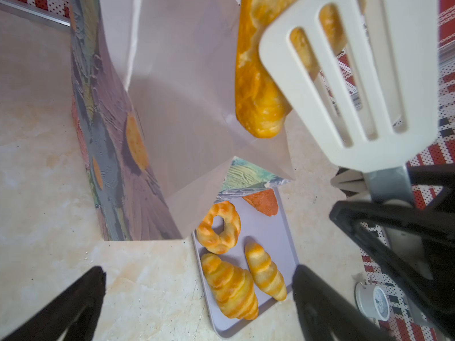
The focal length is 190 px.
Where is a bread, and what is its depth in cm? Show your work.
Location: (229, 280)
Edges: (212, 293), (251, 276)
Size in the image = sqrt((251 - 212)^2 + (293 - 276)^2) = 43 px
Physical size ≈ 7.8 cm
Distance from the camera = focal length * physical size / size in the image = 190 * 7.8 / 43 = 34.5 cm
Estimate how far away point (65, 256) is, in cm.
27.5
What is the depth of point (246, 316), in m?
0.354
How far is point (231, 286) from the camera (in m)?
0.341
